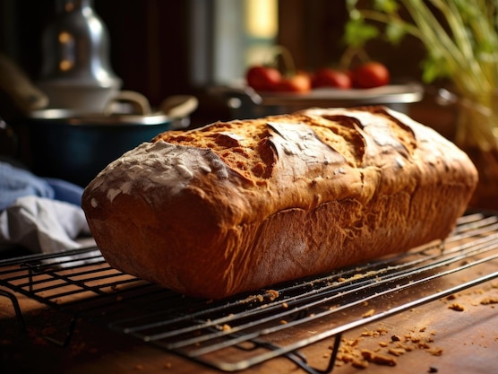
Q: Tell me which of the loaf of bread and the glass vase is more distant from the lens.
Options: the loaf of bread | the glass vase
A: the glass vase
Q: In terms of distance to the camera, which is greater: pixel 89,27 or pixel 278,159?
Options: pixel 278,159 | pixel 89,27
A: pixel 89,27
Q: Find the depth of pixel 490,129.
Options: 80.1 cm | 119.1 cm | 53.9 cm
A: 119.1 cm
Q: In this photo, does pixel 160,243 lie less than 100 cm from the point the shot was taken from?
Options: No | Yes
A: Yes
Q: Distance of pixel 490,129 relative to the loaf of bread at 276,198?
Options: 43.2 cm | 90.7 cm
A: 43.2 cm
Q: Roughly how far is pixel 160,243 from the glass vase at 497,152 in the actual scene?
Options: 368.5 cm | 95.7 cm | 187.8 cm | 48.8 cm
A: 48.8 cm
